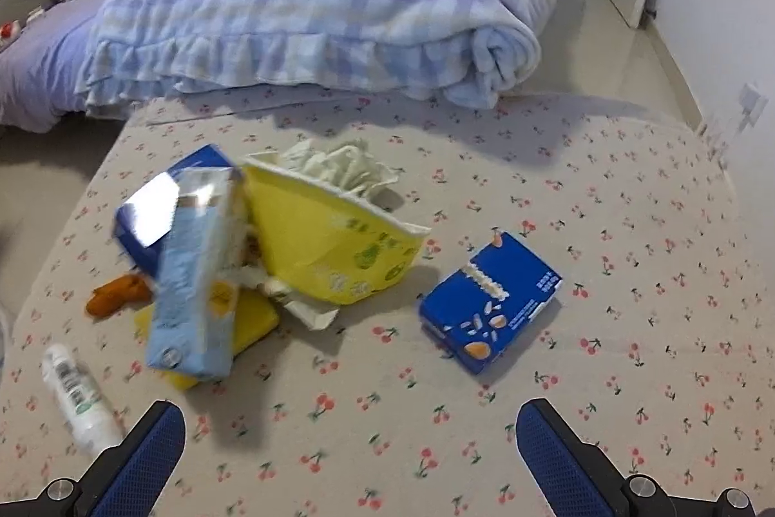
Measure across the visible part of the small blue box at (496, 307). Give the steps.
True size ≈ 5.9 cm
Edges: (456, 270), (522, 331)
Apparent size = √((522 − 456)² + (331 − 270)²) = 90 px
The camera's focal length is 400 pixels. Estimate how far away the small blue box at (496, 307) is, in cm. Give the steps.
Distance from the camera = focal length × true size / apparent size = 400 × 5.9 / 90 = 26.2 cm
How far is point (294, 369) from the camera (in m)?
0.26
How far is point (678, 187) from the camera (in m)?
0.31
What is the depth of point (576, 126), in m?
0.36
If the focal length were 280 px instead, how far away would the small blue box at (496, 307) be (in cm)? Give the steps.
Distance from the camera = focal length × true size / apparent size = 280 × 5.9 / 90 = 18.4 cm
